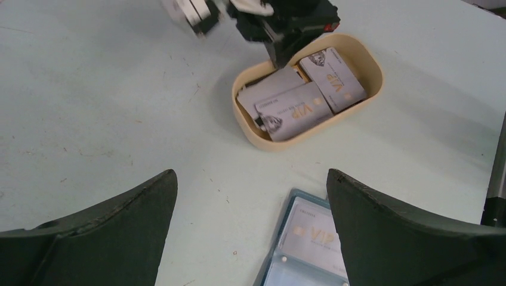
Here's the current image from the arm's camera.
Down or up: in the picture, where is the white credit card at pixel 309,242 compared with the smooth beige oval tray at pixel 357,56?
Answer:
down
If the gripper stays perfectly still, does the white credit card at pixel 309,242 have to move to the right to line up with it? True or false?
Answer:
false
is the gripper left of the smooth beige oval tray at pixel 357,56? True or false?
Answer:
true
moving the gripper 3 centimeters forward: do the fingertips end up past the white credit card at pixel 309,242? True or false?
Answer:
true
